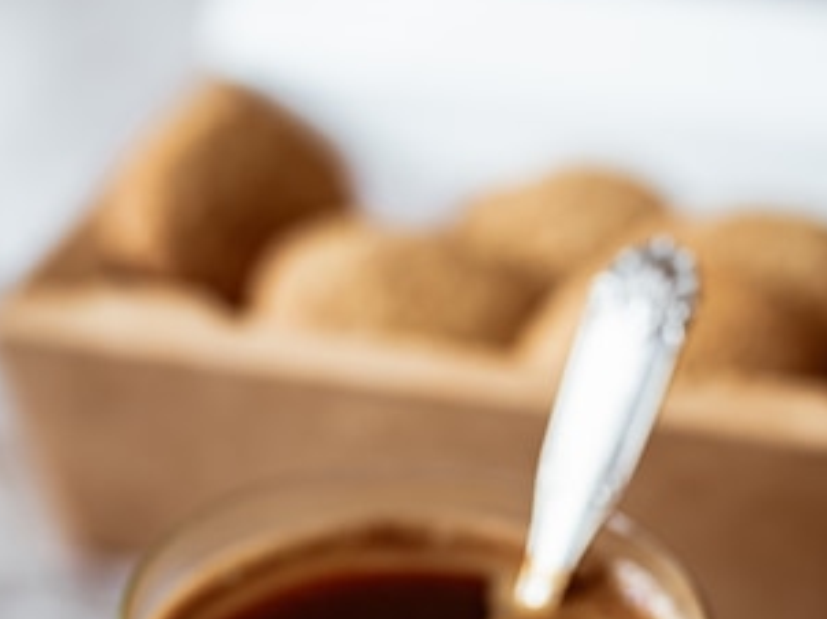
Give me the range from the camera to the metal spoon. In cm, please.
36.4 cm
